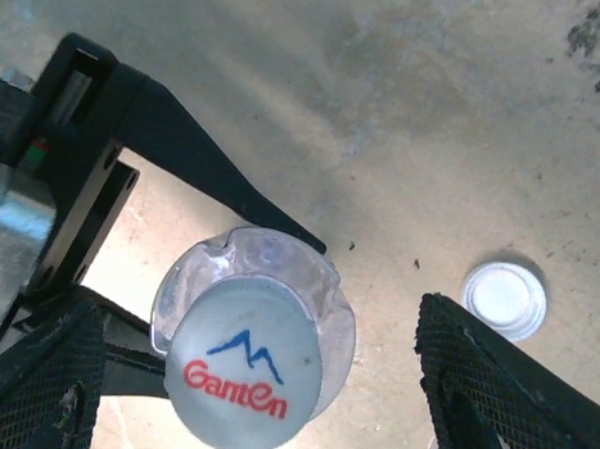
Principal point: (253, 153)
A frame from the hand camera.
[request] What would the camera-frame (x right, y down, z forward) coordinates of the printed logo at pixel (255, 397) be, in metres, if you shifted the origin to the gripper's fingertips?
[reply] (-0.001, 0.015, 0.002)
